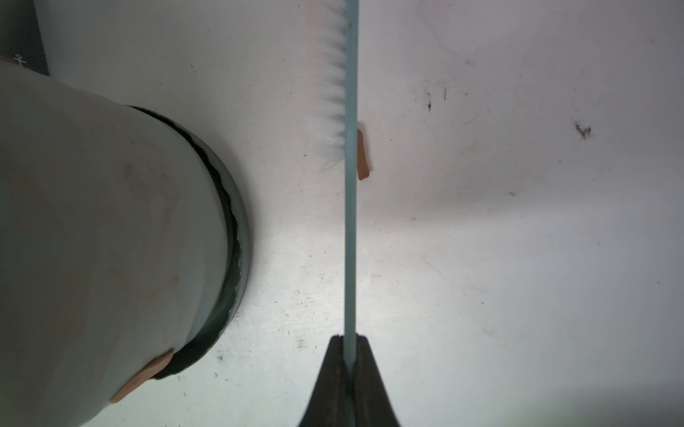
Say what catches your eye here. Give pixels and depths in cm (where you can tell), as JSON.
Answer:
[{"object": "loose blob", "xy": [363, 155], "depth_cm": 18.9}, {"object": "brush", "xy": [351, 221]}]

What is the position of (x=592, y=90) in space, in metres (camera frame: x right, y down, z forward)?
(0.176, -0.080, 0.168)

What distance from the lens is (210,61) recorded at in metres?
0.203

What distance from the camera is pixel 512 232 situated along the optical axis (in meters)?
0.181

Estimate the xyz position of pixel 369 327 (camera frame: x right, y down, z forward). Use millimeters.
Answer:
(23, 89, 200)

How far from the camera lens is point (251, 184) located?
20.5 cm

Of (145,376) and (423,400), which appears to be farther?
(423,400)

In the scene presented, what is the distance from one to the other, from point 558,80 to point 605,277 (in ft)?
0.451

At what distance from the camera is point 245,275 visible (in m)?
0.205

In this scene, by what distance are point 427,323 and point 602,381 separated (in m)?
0.132

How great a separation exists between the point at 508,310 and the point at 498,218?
0.221 feet

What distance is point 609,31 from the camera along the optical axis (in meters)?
0.164

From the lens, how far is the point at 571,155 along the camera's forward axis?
0.172 m

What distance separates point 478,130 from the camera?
0.179m

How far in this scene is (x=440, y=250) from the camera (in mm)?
188

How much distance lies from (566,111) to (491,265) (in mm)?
116

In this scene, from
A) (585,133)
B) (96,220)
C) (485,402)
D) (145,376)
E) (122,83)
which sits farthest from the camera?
(122,83)

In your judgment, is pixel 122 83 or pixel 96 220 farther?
pixel 122 83
